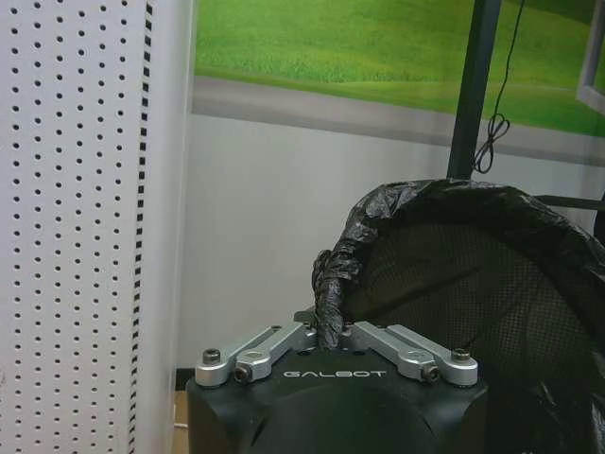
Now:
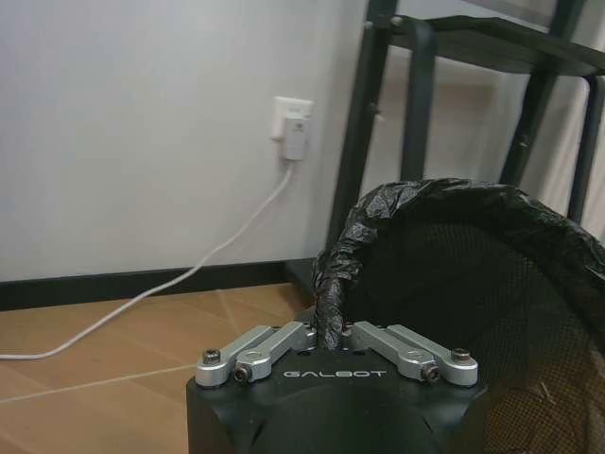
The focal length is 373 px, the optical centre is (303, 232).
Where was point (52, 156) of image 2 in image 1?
[224, 282]
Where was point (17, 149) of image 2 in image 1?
[204, 278]
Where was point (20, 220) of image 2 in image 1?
[197, 326]
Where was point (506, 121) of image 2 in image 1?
hidden
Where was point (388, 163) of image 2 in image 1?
hidden
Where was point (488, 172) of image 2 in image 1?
hidden
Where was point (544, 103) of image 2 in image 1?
out of view
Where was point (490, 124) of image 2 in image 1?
hidden
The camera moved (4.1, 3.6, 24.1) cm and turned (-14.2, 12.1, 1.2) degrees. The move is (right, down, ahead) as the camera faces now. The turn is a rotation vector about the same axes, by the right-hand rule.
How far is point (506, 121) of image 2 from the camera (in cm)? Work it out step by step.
Same point in image 1: hidden, so can't triangulate
Depth by eye ≈ 105.5 cm
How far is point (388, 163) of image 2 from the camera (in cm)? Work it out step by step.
Same point in image 1: hidden, so can't triangulate
Depth by eye ≈ 93.6 cm
